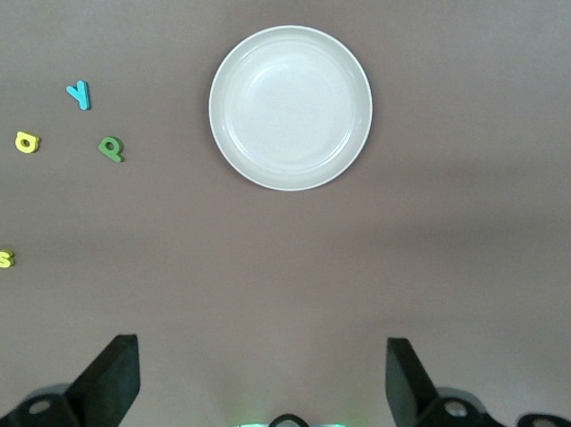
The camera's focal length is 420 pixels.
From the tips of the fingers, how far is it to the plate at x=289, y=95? 15.9 inches
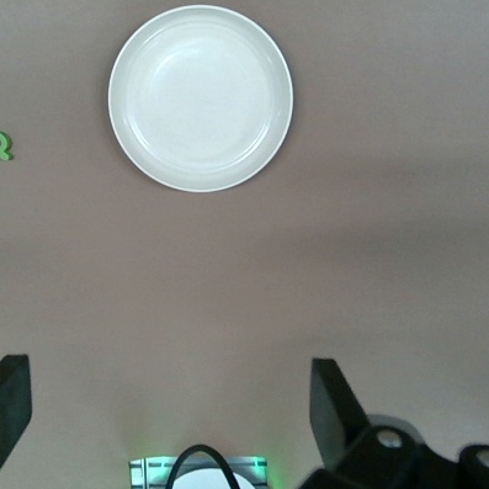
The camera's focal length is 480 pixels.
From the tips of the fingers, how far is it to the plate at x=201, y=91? 15.8 inches
